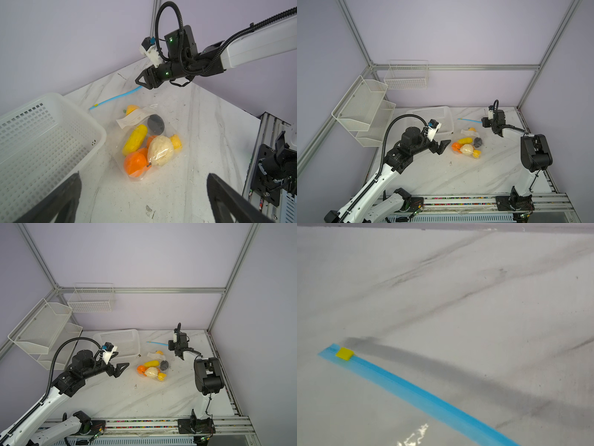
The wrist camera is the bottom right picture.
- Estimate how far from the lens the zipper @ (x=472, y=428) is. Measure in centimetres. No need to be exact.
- ~21 cm.
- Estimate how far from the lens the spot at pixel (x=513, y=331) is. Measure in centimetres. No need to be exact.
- ~24 cm.
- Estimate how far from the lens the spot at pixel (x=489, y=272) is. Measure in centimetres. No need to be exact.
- ~28 cm.
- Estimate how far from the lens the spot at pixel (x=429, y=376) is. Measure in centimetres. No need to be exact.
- ~25 cm.
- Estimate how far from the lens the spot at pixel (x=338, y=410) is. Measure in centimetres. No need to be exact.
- ~26 cm.
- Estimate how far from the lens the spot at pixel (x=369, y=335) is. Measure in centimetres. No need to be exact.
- ~29 cm.
